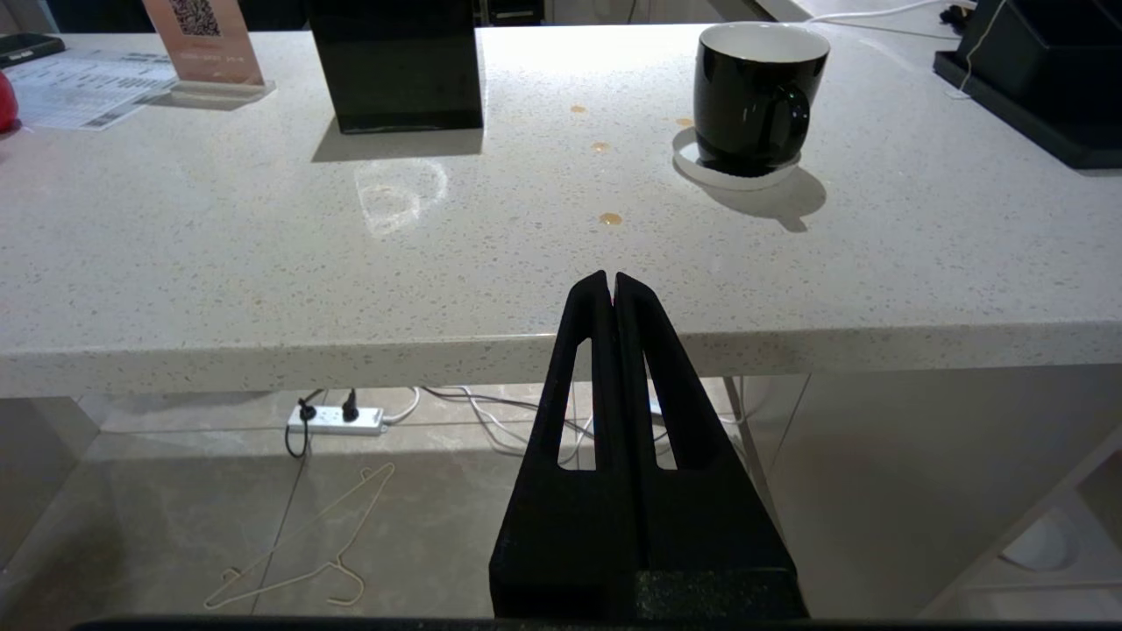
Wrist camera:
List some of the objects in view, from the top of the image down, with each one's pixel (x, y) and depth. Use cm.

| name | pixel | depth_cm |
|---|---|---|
| black box | [388, 66] | 48.9 |
| black mug | [756, 83] | 39.9 |
| white paper sheet | [71, 89] | 61.4 |
| black tray | [1095, 145] | 47.0 |
| white coaster | [686, 156] | 48.0 |
| white power strip | [327, 420] | 132.5 |

